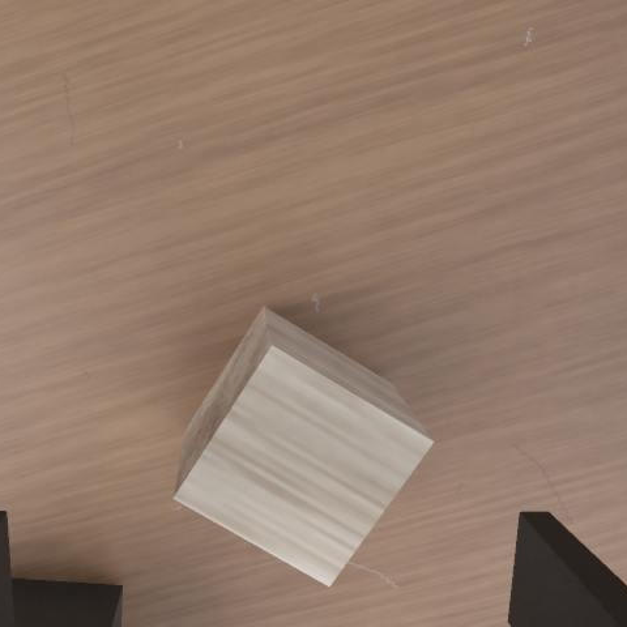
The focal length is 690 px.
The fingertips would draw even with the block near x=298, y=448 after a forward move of 0.018 m.
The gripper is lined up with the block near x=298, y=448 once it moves 0.008 m to the right and 0.016 m up.
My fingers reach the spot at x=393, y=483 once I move 0.028 m to the right, 0.009 m up and 0.017 m forward.
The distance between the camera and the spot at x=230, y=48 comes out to 0.165 m.
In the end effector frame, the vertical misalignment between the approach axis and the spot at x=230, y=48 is 0.100 m up.
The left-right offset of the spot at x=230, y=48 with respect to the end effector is 0.005 m to the left.
